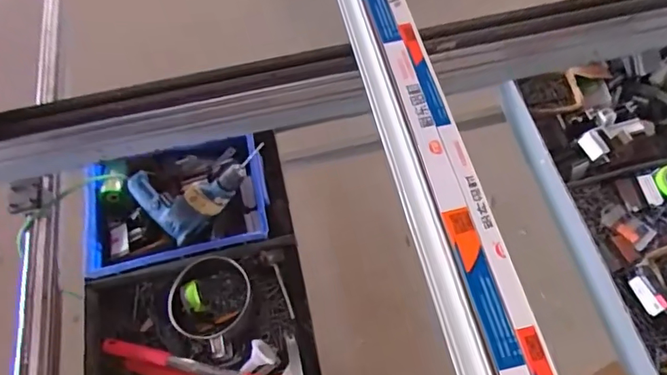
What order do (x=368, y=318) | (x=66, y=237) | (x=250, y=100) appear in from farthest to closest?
(x=368, y=318) > (x=66, y=237) > (x=250, y=100)

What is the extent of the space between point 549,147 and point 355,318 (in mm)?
726

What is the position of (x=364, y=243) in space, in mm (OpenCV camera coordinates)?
(86, 157, 1361)

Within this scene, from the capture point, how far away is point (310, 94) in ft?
2.57

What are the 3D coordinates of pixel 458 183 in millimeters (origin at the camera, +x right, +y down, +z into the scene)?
(130, -4, 503)

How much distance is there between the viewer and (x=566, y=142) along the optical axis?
1.00m

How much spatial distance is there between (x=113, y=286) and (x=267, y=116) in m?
0.47

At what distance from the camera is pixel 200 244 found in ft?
2.92

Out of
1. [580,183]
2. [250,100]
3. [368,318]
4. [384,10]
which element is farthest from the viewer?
[368,318]

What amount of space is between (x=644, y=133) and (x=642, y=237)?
23.0cm

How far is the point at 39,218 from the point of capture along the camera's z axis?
81.3cm

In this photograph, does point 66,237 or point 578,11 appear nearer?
point 578,11

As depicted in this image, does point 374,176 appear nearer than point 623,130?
No

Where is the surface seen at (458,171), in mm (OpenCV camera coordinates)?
(131, -17, 510)

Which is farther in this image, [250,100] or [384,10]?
[250,100]

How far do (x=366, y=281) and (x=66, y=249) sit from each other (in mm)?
797

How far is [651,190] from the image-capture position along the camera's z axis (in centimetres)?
91.6

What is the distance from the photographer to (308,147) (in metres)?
1.18

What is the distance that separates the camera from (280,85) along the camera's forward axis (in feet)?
2.47

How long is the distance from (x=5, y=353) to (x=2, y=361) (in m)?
0.02

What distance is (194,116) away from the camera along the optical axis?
769 mm

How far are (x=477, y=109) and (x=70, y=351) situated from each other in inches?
52.60

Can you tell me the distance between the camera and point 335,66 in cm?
75.7
